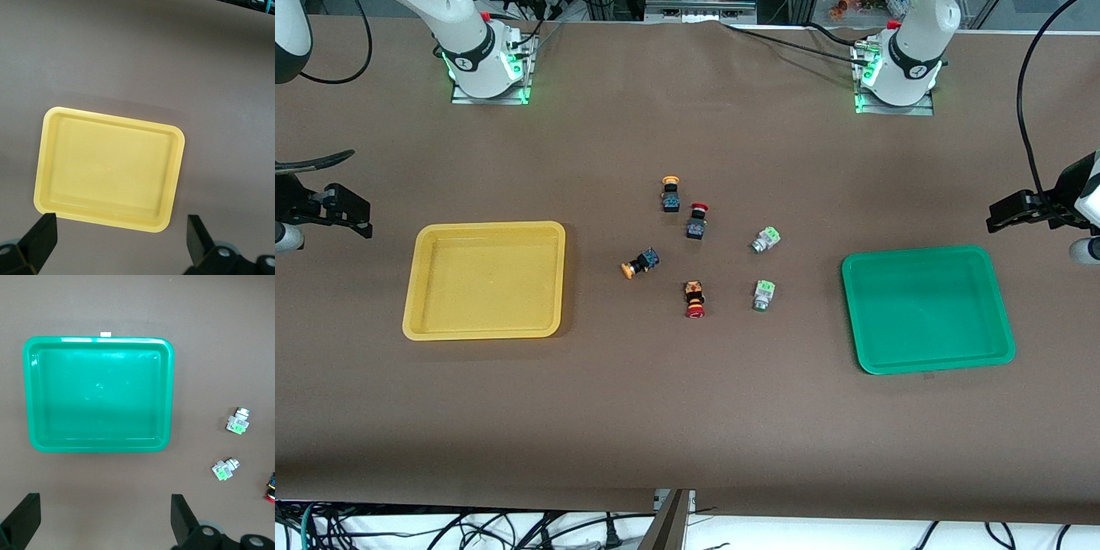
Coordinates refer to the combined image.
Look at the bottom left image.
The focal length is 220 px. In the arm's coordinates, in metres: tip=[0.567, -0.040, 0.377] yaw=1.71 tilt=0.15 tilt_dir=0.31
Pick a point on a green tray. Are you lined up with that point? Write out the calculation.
Green tray: at (98, 393)
Where the gripper would land: (111, 404)
Gap right in the picture ≈ -0.031 m
Gap up in the picture ≈ 0.026 m
Picture right, in the arm's axes = (cos(yaw), sin(yaw)) = (cos(1.71), sin(1.71)) = (-0.139, 0.990)
Picture up, in the arm's axes = (-sin(yaw), cos(yaw)) = (-0.990, -0.139)
Move = gap right × picture right + gap up × picture up = -0.031 × (-0.139, 0.990) + 0.026 × (-0.990, -0.139) = (-0.021, -0.034) m
New position = tip + move = (0.567, -0.040) + (-0.021, -0.034) = (0.546, -0.074) m
Distance to move = √((-0.021)² + (-0.034)²) = 0.040 m
Lined up (within 0.02 m)? 0.040 ≥ 0.02, so no
